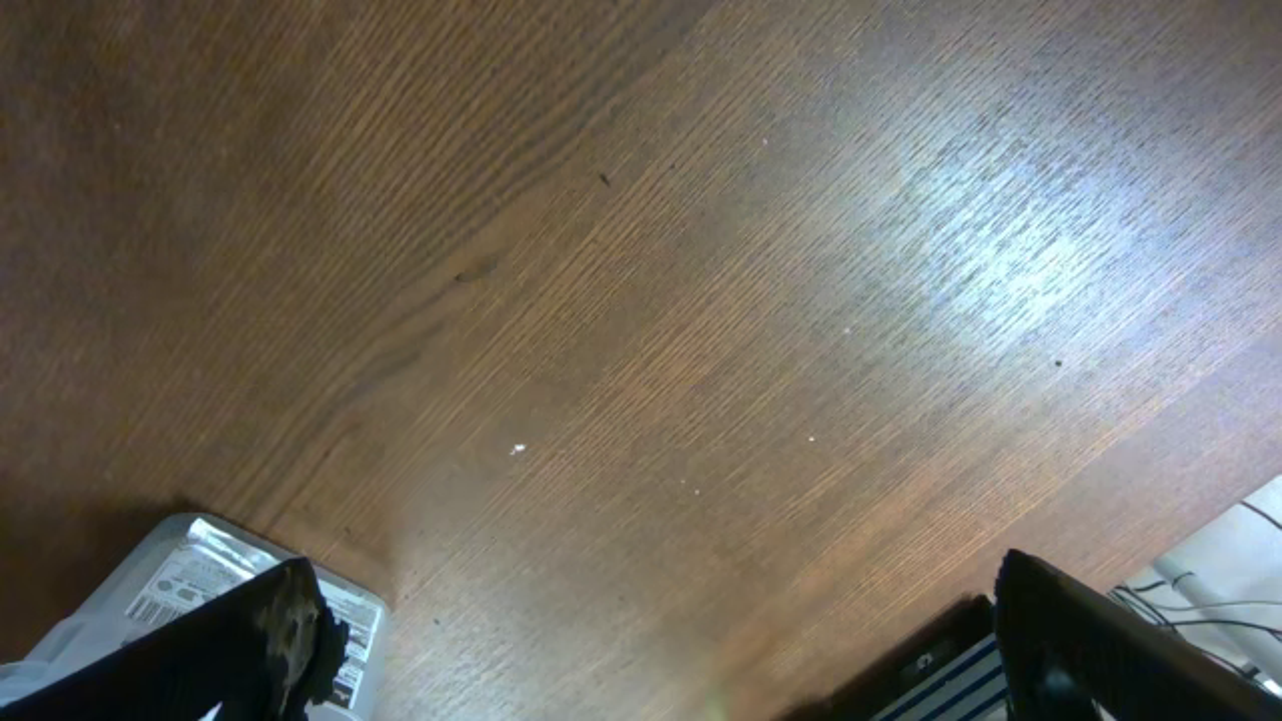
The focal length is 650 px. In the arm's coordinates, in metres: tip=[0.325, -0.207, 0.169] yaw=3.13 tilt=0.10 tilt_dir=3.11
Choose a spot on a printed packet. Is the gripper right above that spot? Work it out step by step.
Printed packet: at (191, 583)
Spot straight below the gripper: (592, 258)
Offset right in the picture ≈ -0.164 m
Offset up in the picture ≈ -0.117 m
Picture right, in the arm's axes = (cos(yaw), sin(yaw)) = (cos(3.13), sin(3.13)) = (-1.000, 0.012)
Picture up, in the arm's axes = (-sin(yaw), cos(yaw)) = (-0.012, -1.000)
Move = offset right × picture right + offset up × picture up = -0.164 × (-1.000, 0.012) + (-0.117) × (-0.012, -1.000) = (0.165, 0.115) m
Goal = tip + move = (0.325, -0.207) + (0.165, 0.115) = (0.490, -0.092) m
Length of the move = √(0.165² + 0.115²) = 0.201 m
Lined up (within 0.02 m)? 0.201 ≥ 0.02, so no
